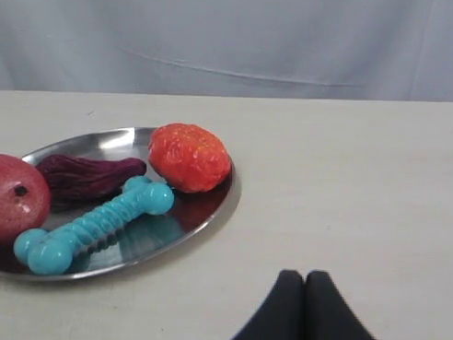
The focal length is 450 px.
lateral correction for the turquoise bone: left
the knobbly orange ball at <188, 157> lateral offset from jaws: 10.5 cm to the left
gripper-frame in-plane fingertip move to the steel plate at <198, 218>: 9.0 cm to the left, 10.6 cm down
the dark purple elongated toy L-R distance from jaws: 20.5 cm to the left
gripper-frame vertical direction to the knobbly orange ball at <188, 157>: down
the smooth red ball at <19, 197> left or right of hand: left
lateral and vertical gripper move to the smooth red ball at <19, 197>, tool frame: 23.7 cm to the left, 7.3 cm down
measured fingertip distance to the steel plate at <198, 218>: 33.1 cm
